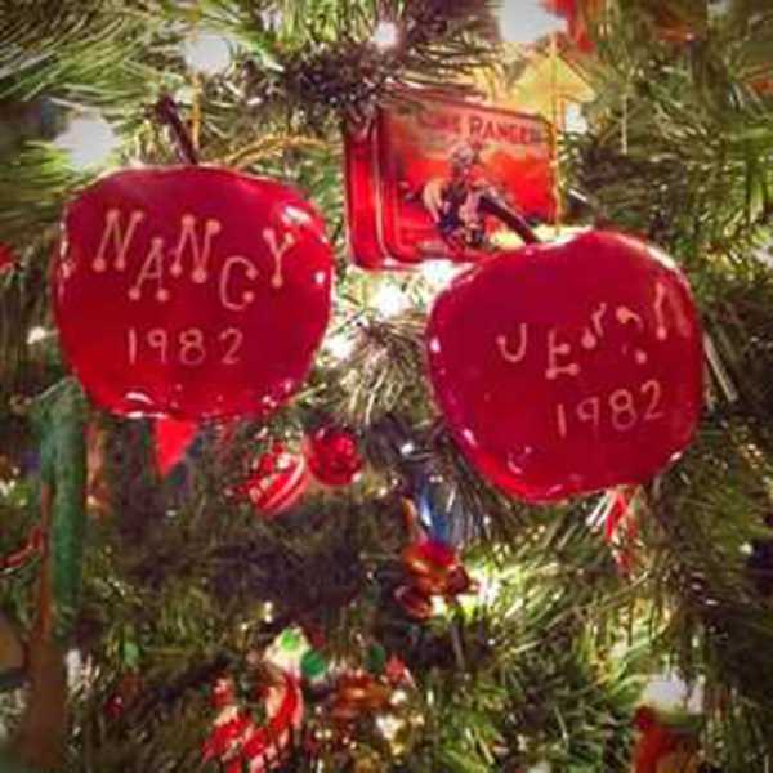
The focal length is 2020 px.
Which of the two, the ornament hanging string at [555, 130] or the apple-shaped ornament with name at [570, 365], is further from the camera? The ornament hanging string.
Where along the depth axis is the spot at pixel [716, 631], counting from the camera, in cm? Around 56.2 cm.
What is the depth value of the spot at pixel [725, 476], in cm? Around 61.1 cm.
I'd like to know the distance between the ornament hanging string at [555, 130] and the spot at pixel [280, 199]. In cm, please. Around 10.8 cm.
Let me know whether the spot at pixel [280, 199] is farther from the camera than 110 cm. No.
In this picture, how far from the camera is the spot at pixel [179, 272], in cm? Around 51.8 cm.
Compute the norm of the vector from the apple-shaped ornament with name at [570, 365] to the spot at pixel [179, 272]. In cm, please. Around 10.3 cm.
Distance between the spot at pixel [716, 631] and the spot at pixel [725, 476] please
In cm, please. Around 6.6 cm.
